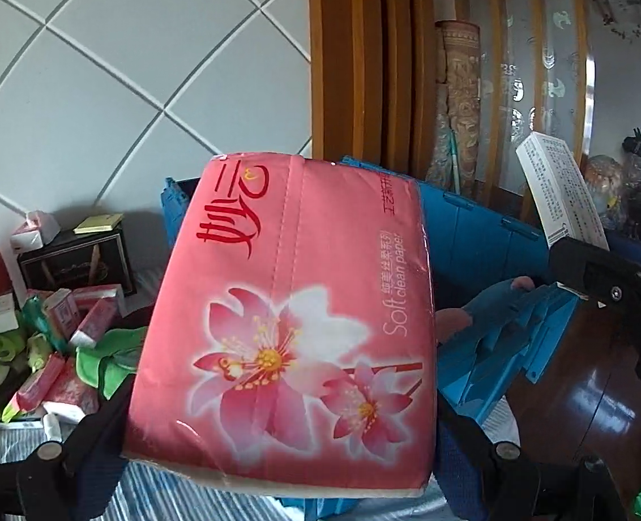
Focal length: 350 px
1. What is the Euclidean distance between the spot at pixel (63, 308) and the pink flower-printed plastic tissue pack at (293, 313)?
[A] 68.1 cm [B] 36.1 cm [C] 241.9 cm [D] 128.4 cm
A
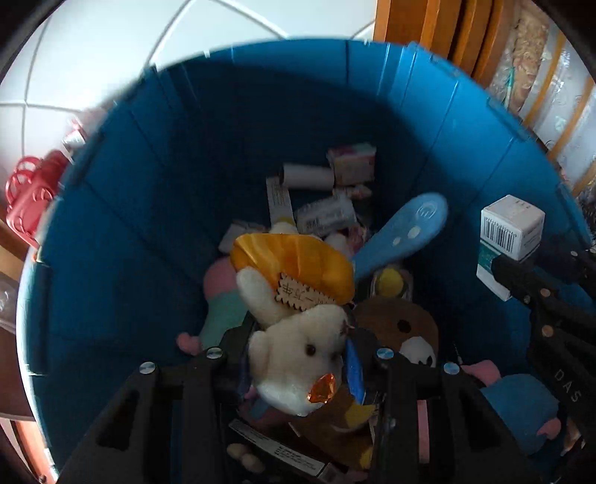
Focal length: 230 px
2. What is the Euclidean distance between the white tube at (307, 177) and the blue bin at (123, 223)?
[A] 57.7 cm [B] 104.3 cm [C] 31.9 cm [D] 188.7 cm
C
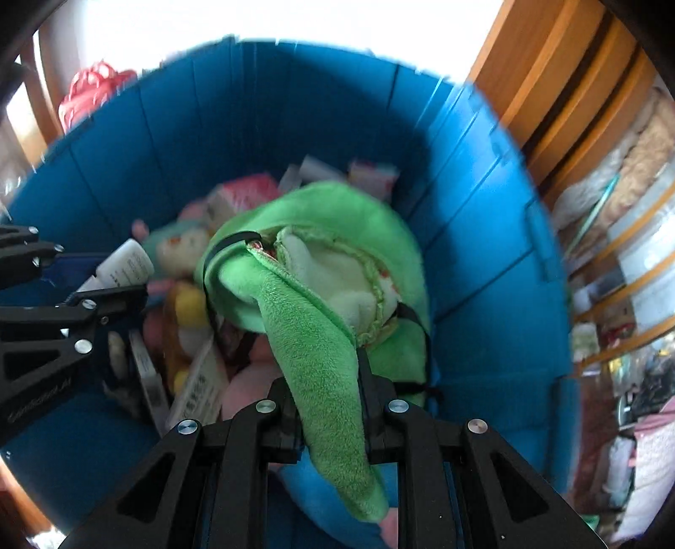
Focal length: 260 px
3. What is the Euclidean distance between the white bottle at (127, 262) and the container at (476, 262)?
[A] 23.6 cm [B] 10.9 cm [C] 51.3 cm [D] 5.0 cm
A
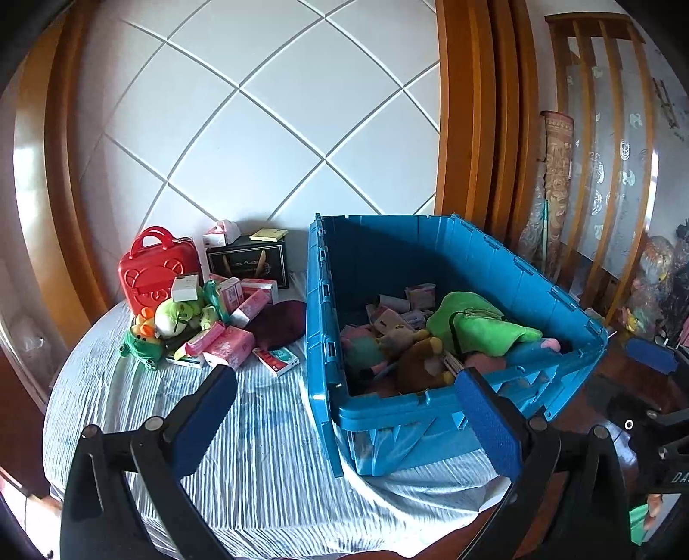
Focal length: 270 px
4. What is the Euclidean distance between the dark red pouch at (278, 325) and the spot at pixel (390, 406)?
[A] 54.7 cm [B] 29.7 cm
A
